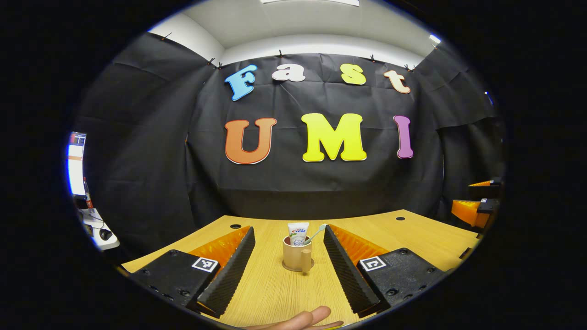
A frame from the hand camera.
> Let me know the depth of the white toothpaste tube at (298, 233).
11.8 inches
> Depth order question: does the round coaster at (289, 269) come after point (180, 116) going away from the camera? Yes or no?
No
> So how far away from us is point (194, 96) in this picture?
28.1 inches
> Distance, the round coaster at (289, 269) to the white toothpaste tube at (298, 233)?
4.9 inches
